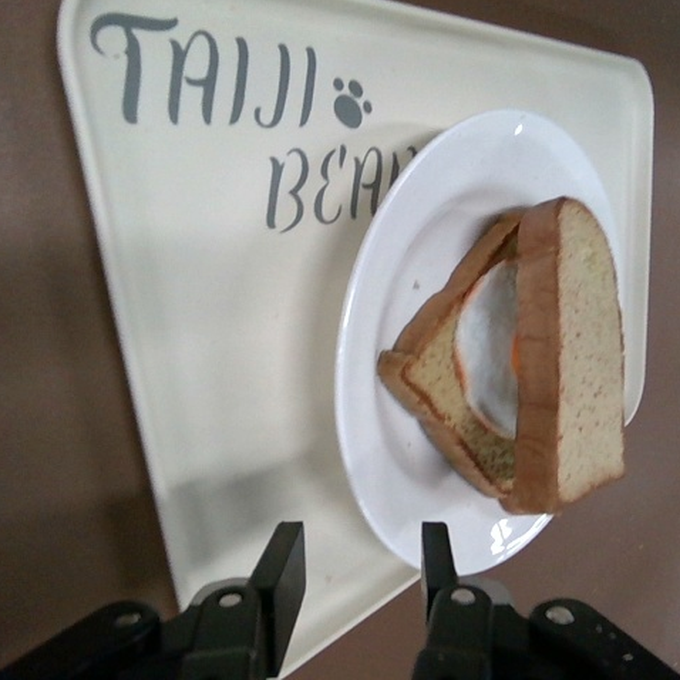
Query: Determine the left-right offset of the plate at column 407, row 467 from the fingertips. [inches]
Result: right 0.6
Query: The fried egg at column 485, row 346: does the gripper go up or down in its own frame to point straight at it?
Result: up
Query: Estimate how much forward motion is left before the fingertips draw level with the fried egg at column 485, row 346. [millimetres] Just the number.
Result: 108
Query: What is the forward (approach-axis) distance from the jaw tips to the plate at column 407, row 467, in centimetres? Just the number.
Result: 10.2
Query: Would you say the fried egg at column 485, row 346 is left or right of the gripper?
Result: right
